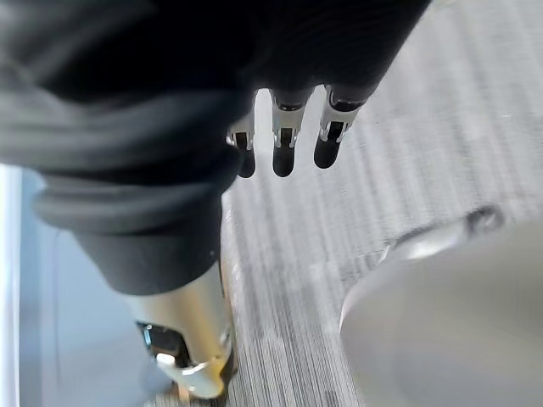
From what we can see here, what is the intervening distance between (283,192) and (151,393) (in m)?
0.541

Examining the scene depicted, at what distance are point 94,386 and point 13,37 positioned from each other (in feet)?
1.879

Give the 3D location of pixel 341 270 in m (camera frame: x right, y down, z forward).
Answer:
(0.177, 0.130, 0.589)

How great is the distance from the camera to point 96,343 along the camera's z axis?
457 mm

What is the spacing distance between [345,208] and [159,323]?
57.4 cm

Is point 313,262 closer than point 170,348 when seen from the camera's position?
No

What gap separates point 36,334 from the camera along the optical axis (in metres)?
0.385

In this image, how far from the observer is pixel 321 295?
0.606m

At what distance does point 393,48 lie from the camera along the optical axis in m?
0.070

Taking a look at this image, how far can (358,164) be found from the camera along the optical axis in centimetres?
59.7

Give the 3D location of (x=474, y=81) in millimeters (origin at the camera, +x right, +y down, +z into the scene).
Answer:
(411, -259, 496)

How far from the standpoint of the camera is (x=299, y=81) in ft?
0.246

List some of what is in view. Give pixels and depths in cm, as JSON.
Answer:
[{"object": "floor", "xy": [407, 128], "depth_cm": 55.2}]

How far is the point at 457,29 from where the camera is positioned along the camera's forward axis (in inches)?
20.36

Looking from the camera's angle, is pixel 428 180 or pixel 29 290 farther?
pixel 428 180

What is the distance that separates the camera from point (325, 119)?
14.4 cm

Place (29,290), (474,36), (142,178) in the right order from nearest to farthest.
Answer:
(142,178) → (29,290) → (474,36)

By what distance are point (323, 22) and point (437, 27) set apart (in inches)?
27.35
